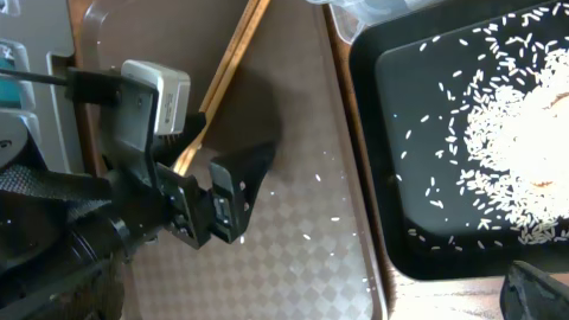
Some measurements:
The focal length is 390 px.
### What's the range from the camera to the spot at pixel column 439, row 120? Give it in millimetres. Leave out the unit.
293

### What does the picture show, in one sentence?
Your black gripper is over a brownish-grey tray with a checked pattern and wooden sticks on it, beside a black tray holding a pile of white, rice-like grains.

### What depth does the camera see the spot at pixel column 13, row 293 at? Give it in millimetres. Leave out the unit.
211

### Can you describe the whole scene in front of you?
Your black gripper reaches in from the left over a brownish-grey tray with a checked pattern, where thin wooden sticks lie and a few white grains are scattered. To the right is a black tray with many white, rice-like grains heaped in a brightly lit pile. A grey object with teal showing is at the left edge, and something clear and plastic-looking is at the top.

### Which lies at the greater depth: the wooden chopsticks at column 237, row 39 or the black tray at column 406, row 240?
wooden chopsticks

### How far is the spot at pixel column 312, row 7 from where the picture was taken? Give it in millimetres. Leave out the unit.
339

